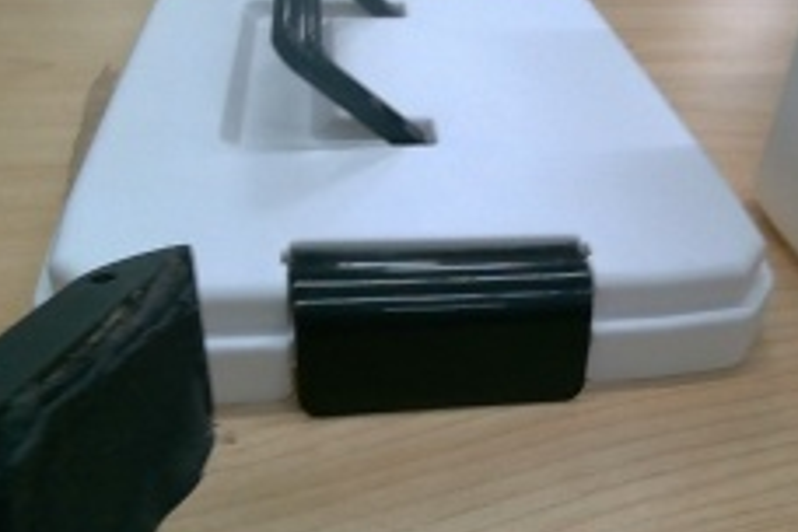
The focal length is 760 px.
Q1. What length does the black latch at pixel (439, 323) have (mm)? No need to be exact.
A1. About 65 millimeters.

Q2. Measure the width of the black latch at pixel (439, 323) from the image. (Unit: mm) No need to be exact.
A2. About 36 millimeters.

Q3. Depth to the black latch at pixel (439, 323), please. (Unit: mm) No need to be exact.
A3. About 166 millimeters.

